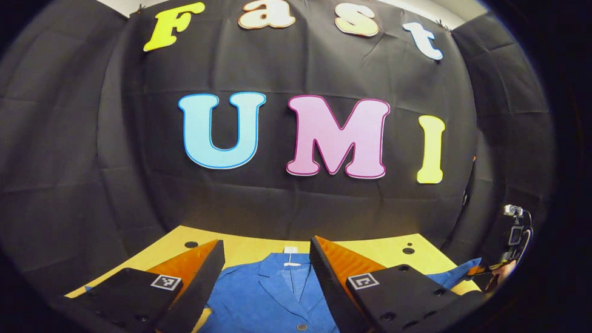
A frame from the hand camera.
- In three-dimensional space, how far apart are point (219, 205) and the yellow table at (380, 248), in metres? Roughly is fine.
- A straight line from point (219, 205) to the yellow table at (380, 248) would be 0.64 m long.
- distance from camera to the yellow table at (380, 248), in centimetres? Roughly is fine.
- In camera coordinates, the yellow table at (380, 248) has a depth of 63 cm.
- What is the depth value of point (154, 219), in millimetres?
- The distance between the lens and point (154, 219) is 716 mm.
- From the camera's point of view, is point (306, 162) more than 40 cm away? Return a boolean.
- True
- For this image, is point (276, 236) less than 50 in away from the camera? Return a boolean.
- True
